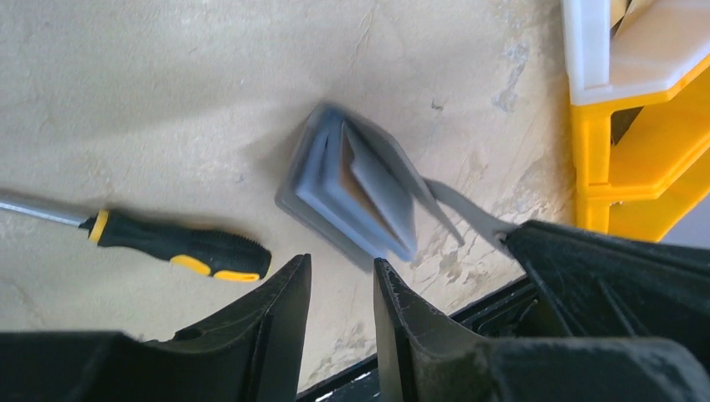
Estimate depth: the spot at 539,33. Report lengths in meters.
0.300 m from the camera.

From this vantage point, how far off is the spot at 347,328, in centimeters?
Roughly 34.7 cm.

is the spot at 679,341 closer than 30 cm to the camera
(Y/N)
Y

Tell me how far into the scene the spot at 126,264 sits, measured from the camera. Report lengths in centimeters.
Roughly 21.6 cm.

